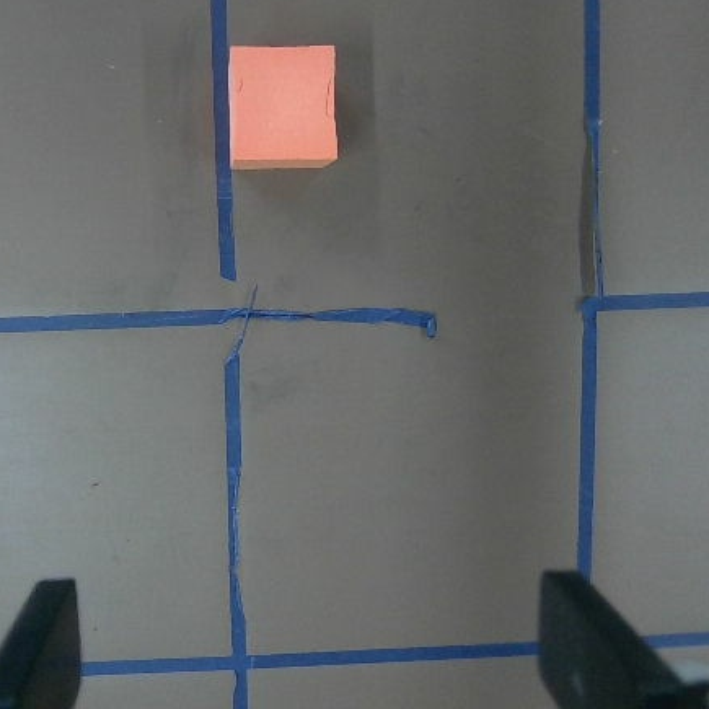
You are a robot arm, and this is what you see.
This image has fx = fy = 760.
the orange block at [282, 85] - width: 58 mm.
